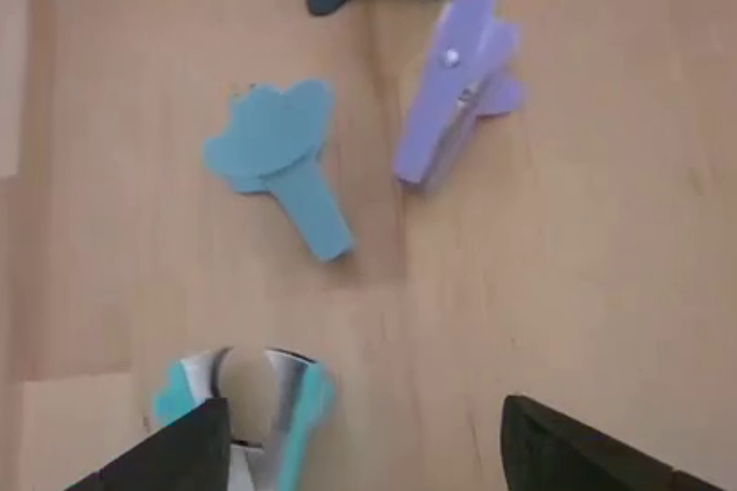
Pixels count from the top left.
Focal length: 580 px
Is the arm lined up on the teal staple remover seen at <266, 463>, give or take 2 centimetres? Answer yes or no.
No.
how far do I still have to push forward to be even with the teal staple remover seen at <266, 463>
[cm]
4.4
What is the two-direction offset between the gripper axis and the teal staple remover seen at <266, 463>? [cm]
left 2.4 / down 3.9
